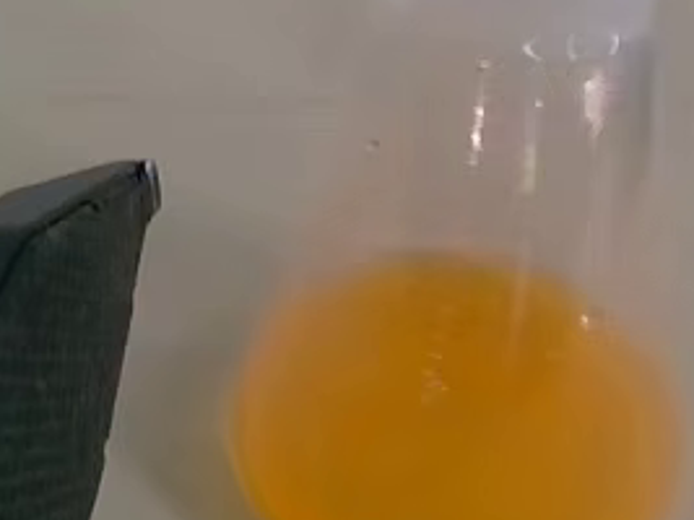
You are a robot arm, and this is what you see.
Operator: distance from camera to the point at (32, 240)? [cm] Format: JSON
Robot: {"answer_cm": 7.7}
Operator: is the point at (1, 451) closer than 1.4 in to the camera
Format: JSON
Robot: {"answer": false}
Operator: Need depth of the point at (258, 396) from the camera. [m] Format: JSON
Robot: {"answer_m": 0.236}
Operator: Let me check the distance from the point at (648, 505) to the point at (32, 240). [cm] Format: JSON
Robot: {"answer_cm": 17.6}
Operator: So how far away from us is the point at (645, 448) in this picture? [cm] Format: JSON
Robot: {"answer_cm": 22.7}
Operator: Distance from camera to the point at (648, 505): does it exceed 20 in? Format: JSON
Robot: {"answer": false}
